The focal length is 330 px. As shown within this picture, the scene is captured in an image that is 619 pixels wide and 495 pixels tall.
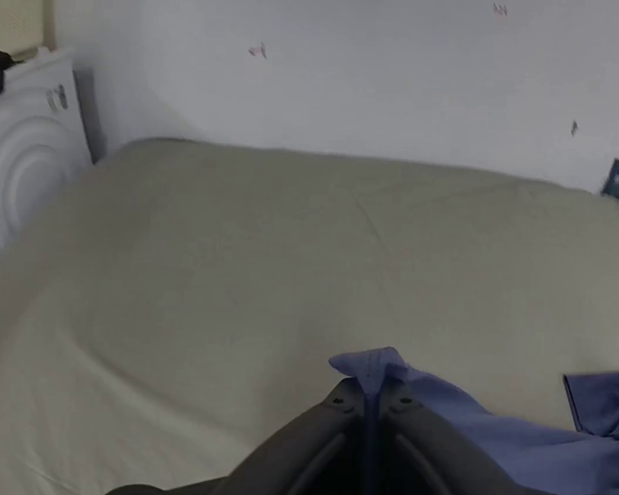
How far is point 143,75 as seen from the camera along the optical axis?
91.3 centimetres

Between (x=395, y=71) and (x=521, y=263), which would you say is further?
(x=395, y=71)

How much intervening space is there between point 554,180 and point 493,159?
253 mm

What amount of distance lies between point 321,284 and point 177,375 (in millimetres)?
237

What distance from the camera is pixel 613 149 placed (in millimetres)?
759

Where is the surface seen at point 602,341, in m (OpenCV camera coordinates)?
(0.451, 0.156, 0.366)

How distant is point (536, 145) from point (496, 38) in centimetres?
36.4

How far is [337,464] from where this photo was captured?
0.073 metres

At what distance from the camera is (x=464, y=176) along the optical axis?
81.1cm

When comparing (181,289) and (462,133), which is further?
(462,133)

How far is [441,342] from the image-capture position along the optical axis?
1.314ft

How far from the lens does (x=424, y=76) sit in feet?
2.591

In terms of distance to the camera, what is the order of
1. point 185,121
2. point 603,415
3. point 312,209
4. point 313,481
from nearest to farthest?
point 313,481 → point 603,415 → point 312,209 → point 185,121

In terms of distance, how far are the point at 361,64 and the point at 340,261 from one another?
0.593m

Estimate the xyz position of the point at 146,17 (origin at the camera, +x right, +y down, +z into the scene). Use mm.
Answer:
(-538, -685, 793)

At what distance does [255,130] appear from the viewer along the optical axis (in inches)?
38.43

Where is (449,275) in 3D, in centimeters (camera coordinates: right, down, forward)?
(22.5, 4.6, 50.3)

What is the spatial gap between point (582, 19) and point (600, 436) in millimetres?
1033

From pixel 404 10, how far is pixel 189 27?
1.996ft

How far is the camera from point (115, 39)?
844 mm

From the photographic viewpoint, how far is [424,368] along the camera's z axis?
370 mm

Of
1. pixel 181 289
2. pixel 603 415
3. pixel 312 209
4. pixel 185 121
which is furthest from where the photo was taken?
pixel 185 121

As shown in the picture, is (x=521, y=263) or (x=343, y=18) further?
(x=343, y=18)
